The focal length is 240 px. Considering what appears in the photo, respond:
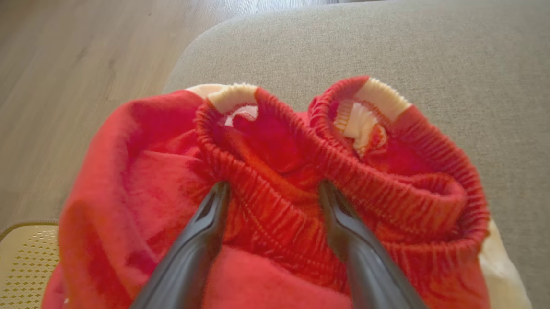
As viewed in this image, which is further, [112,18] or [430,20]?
[112,18]

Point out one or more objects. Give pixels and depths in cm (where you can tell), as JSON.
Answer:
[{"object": "wood floor", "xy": [62, 80], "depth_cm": 82.8}, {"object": "garment", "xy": [148, 176]}, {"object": "cream perforated basket", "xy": [15, 272]}]

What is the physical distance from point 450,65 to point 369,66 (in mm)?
53

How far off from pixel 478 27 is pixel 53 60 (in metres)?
1.265

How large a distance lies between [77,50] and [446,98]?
1190 mm

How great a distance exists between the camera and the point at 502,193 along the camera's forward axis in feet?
0.390

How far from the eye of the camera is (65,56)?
34.62 inches

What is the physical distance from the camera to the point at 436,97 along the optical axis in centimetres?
15.1

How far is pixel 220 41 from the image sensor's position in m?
0.225

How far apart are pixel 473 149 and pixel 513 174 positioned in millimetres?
23

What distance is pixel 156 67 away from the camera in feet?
2.481

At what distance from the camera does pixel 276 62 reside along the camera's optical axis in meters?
0.192

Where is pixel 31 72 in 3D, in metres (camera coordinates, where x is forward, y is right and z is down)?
(0.878, -0.949, -0.323)

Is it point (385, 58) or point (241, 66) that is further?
point (241, 66)

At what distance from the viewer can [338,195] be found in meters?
0.095

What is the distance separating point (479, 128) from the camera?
137mm

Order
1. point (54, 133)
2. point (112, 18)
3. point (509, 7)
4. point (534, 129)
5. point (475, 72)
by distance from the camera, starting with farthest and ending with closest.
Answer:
point (112, 18), point (54, 133), point (509, 7), point (475, 72), point (534, 129)

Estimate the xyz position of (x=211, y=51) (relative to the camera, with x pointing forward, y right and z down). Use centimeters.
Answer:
(22.2, -5.9, -9.5)
